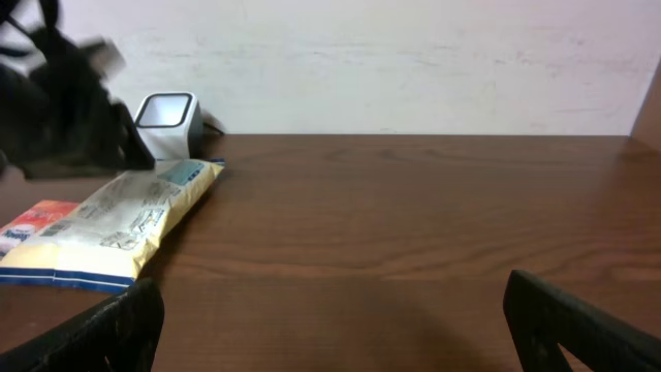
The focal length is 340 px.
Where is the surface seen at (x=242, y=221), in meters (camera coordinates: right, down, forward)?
(-0.100, 0.043, 0.394)

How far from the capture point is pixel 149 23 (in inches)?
20.49

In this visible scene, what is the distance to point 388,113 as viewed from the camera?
1.934 ft

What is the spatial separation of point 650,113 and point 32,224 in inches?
35.00

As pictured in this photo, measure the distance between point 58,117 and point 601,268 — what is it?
19.63 inches

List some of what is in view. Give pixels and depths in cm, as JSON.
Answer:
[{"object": "scanner", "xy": [165, 114], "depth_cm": 49.9}, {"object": "red-orange packet", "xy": [37, 216], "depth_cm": 35.0}]

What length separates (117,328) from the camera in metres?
0.074

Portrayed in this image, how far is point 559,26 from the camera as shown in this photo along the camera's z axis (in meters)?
0.514

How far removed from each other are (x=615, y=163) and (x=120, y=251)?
666mm

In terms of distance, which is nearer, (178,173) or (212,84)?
(178,173)

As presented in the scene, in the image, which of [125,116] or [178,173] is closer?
[125,116]

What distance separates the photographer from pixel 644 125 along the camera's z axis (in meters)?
0.569

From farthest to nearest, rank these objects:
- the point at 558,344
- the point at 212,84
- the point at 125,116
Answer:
the point at 212,84 → the point at 125,116 → the point at 558,344

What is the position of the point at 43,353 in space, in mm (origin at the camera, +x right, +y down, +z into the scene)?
(-52, 31, 61)

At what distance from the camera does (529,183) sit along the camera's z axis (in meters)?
0.460

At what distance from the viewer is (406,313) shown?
0.281 meters

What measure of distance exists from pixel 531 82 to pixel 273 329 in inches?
22.07

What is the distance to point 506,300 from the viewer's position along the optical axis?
0.095 meters
